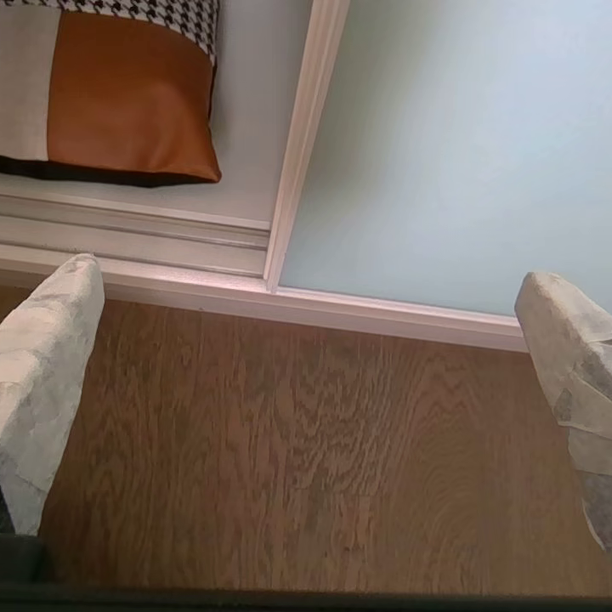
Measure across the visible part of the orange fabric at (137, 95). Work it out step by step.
Actual size ≈ 18.3 cm
Edge pixels: (50, 86), (209, 104)
Size in the image = √((209 − 50)² + (104 − 86)²) = 160 px
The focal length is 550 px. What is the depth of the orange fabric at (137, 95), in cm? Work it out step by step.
Distance from the camera = focal length × actual size / size in the image = 550 × 18.3 / 160 = 62.9 cm
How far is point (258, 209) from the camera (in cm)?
73.2
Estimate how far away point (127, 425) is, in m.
0.686
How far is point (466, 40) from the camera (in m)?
0.310
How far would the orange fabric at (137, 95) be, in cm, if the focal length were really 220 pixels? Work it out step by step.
Distance from the camera = focal length × actual size / size in the image = 220 × 18.3 / 160 = 25.2 cm
